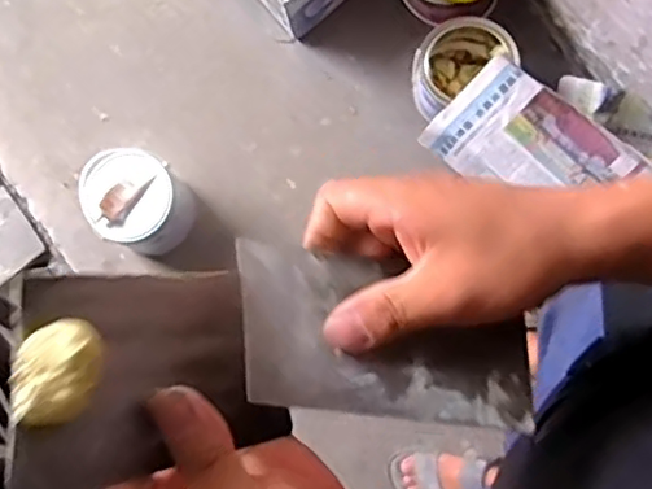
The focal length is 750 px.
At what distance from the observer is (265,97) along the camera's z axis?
1448 millimetres

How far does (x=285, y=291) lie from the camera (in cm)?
34.1

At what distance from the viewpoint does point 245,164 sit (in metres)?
1.437

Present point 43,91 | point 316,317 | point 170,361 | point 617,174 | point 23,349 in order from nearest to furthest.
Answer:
1. point 23,349
2. point 170,361
3. point 316,317
4. point 617,174
5. point 43,91

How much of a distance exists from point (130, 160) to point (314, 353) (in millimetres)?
1005

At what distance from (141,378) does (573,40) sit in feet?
4.129

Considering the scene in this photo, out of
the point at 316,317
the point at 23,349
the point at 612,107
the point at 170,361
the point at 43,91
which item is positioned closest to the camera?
the point at 23,349

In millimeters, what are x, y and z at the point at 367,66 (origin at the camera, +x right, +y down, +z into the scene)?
(78, -337, 1433)

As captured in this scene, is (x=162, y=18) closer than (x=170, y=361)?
No

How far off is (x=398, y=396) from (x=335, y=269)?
0.208 feet

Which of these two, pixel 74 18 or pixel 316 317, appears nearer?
pixel 316 317

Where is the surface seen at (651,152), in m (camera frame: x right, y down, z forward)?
(0.567, -0.162, 1.358)

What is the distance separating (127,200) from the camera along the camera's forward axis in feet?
4.099

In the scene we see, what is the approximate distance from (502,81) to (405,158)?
313 mm

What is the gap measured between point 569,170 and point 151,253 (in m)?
0.731

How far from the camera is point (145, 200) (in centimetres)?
126.6

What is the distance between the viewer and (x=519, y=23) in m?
1.415

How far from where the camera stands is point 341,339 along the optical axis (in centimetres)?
33.3

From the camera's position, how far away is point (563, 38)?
1368 mm

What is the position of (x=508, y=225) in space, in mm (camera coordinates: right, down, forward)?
(75, -8, 317)

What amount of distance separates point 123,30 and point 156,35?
70 millimetres

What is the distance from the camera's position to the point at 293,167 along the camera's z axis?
1416 millimetres
